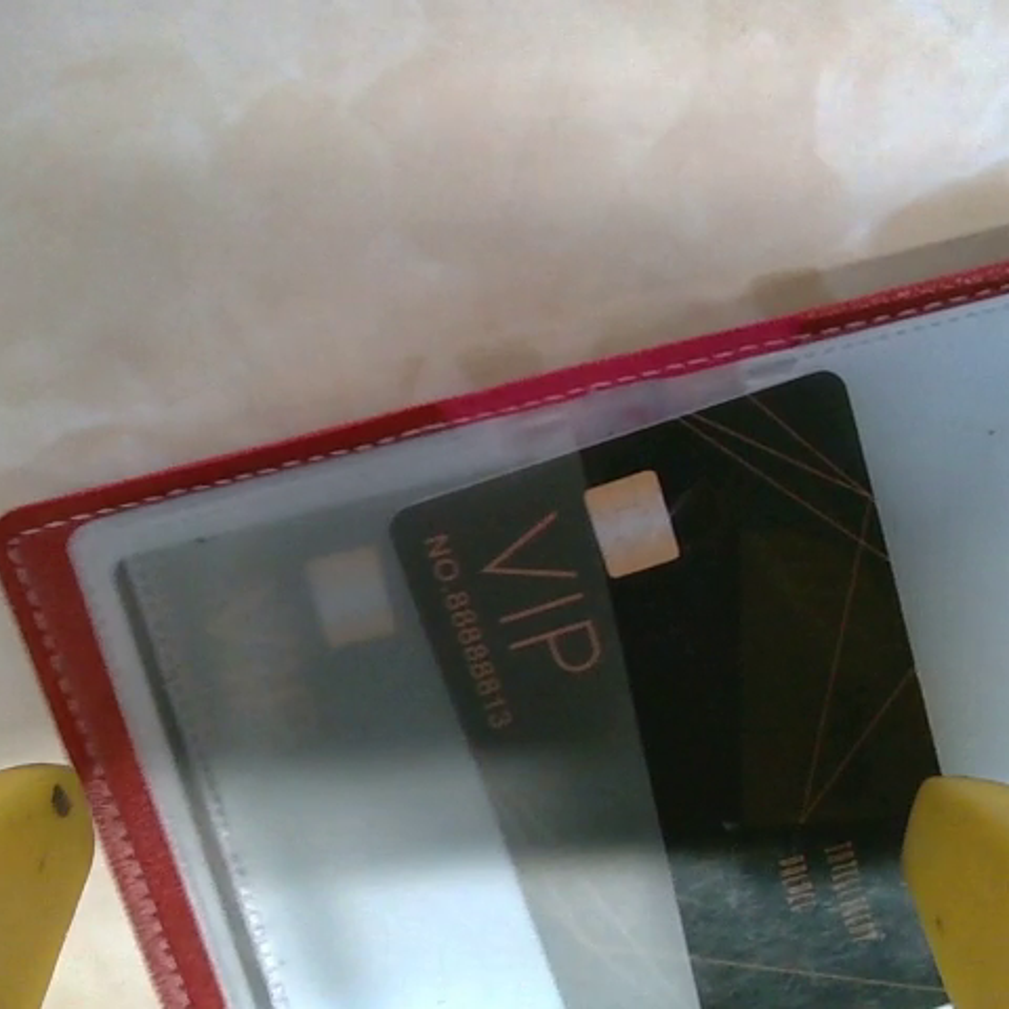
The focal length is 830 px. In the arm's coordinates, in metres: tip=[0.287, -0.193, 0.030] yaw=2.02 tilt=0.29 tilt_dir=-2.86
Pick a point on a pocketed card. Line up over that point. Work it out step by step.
Pocketed card: pixel (661, 610)
Going straight down, the gripper lands at: (492, 763)
Gap right in the image ≈ 0.021 m
Gap up in the image ≈ 0.020 m
Image right, in the arm's axes = (cos(yaw), sin(yaw)) = (cos(2.02), sin(2.02)) = (-0.434, 0.901)
Image up, in the arm's axes = (-sin(yaw), cos(yaw)) = (-0.901, -0.434)
Move = gap right × image right + gap up × image up = 0.021 × (-0.434, 0.901) + 0.020 × (-0.901, -0.434) = (-0.027, 0.010) m
New position = tip + move = (0.287, -0.193) + (-0.027, 0.010) = (0.260, -0.183) m
Distance to move = √((-0.027)² + 0.010²) = 0.029 m
Already lined up (within 0.02 m)? 0.029 ≥ 0.02, so no
